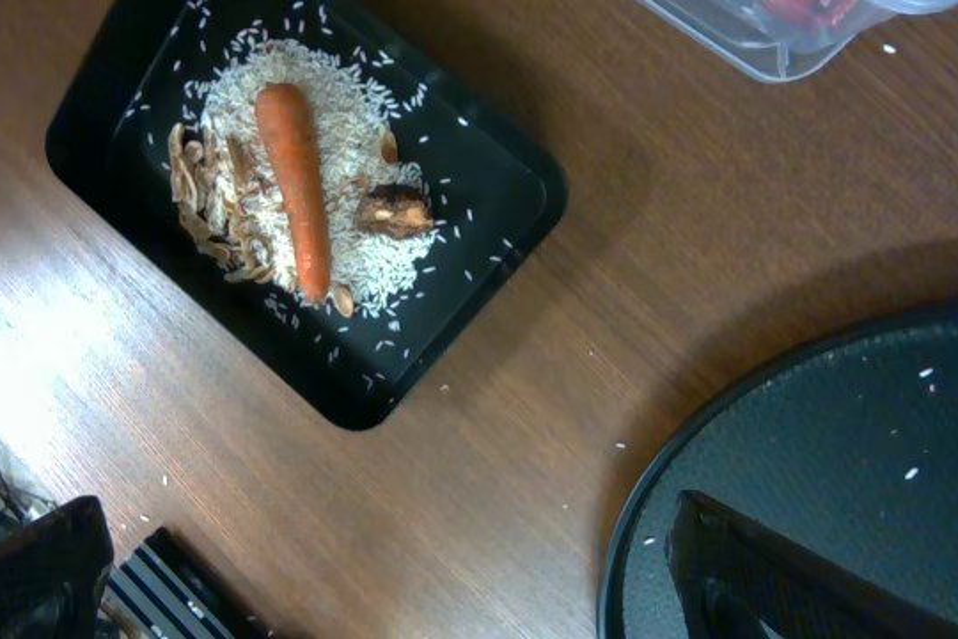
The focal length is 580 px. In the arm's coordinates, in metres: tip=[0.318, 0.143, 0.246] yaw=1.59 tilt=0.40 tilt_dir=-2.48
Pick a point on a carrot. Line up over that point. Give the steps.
Carrot: at (282, 112)
Going straight down, the gripper lands at: (498, 321)
Error right in the image ≈ -0.120 m
Error up in the image ≈ 0.116 m
Image right, in the arm's axes = (cos(yaw), sin(yaw)) = (cos(1.59), sin(1.59)) = (-0.019, 1.000)
Image up, in the arm's axes = (-sin(yaw), cos(yaw)) = (-1.000, -0.019)
Move = error right * image right + error up * image up = -0.120 * (-0.019, 1.000) + 0.116 * (-1.000, -0.019) = (-0.114, -0.122) m
New position = tip + move = (0.318, 0.143) + (-0.114, -0.122) = (0.204, 0.021) m
Length of the move = sqrt((-0.114)^2 + (-0.122)^2) = 0.167 m
Lined up before the move (within 0.02 m)? 0.167 >= 0.02, so no
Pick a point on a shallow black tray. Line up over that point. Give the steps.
Shallow black tray: at (126, 103)
Going straight down, the gripper lands at: (498, 321)
Error right in the image ≈ -0.242 m
Error up in the image ≈ 0.134 m
Image right, in the arm's axes = (cos(yaw), sin(yaw)) = (cos(1.59), sin(1.59)) = (-0.019, 1.000)
Image up, in the arm's axes = (-sin(yaw), cos(yaw)) = (-1.000, -0.019)
Move = error right * image right + error up * image up = -0.242 * (-0.019, 1.000) + 0.134 * (-1.000, -0.019) = (-0.129, -0.245) m
New position = tip + move = (0.318, 0.143) + (-0.129, -0.245) = (0.189, -0.102) m
Length of the move = sqrt((-0.129)^2 + (-0.245)^2) = 0.277 m
Lined up before the move (within 0.02 m)? 0.277 >= 0.02, so no
